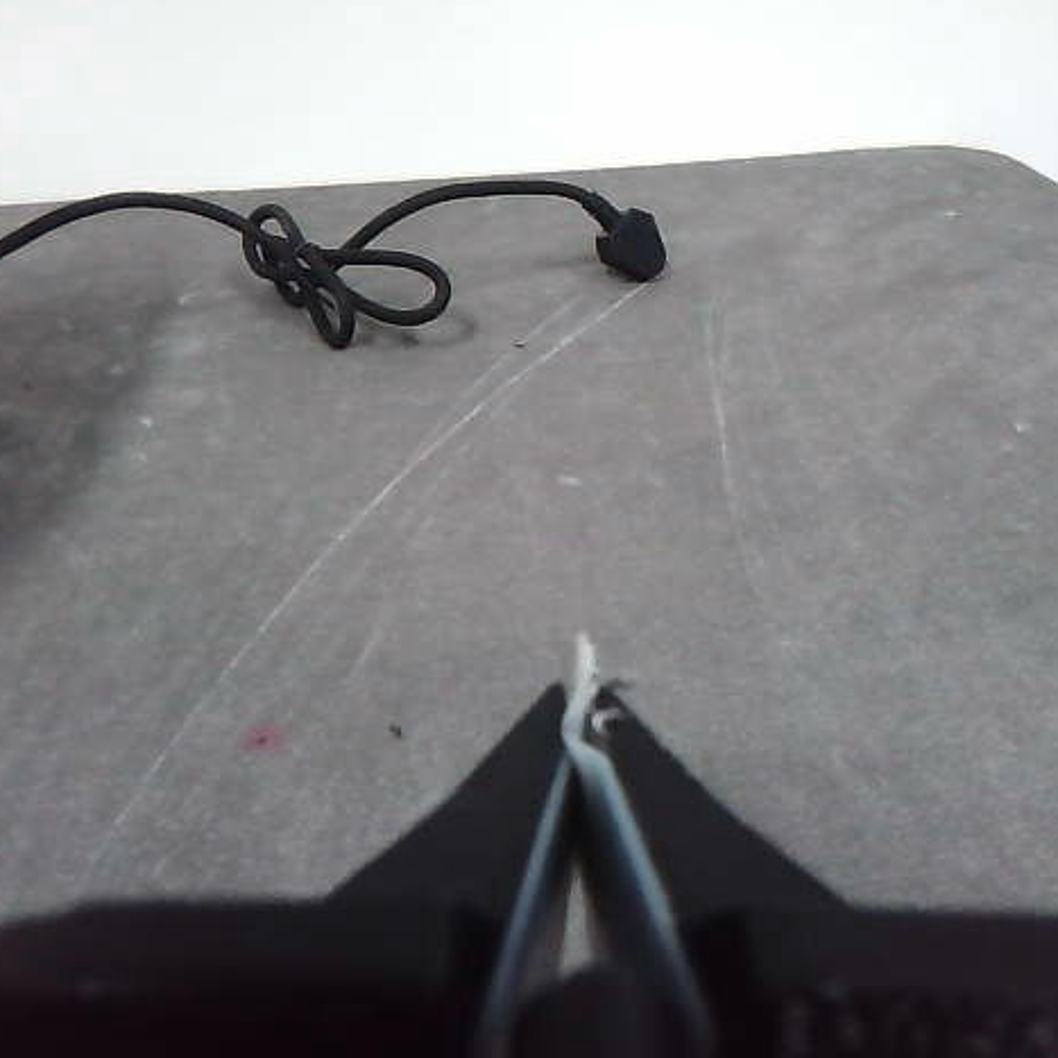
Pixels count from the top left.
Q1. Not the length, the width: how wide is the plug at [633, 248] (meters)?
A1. Around 0.035 meters across.

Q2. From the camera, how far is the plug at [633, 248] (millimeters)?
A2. Depth: 549 millimeters.

